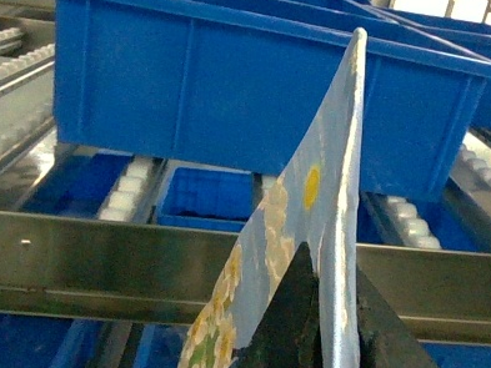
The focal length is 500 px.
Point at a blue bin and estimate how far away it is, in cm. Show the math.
Position in the image: (189, 105)
Endpoints: (56, 49), (470, 119)
Apparent span = sqrt((470 - 56)**2 + (119 - 49)**2) = 420 px
Actual span ~ 44.7 cm
Distance = focal length * actual span / apparent span = 500 * 44.7 / 420 = 53.2 cm
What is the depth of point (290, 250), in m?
0.127
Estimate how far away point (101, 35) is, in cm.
49.9
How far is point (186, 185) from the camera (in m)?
1.427
